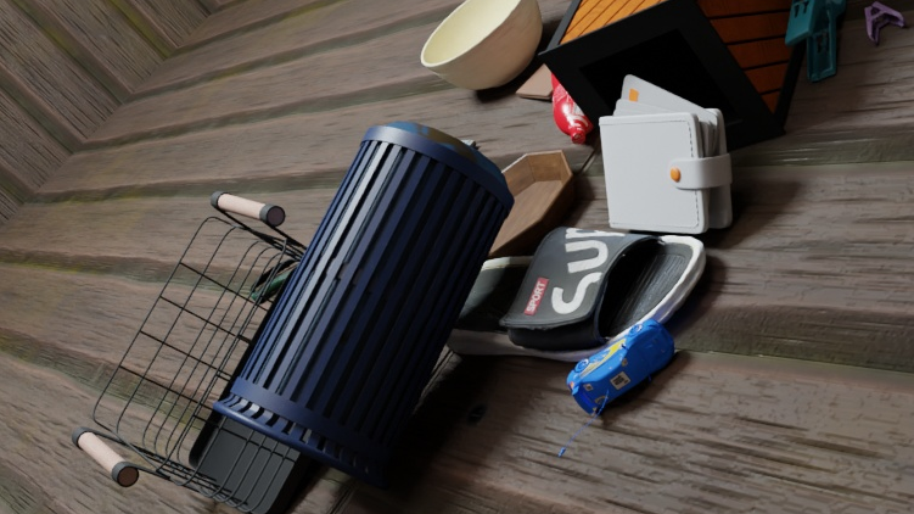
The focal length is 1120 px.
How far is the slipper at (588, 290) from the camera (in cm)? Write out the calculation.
Opposite edges: (449, 346), (704, 248)
Physical size across the line of sight ≈ 20.5 cm
Size in the image = sqrt((704 - 449)^2 + (346 - 248)^2) = 273 px
Depth = focal length * physical size / size in the image = 1120 * 20.5 / 273 = 84.1 cm
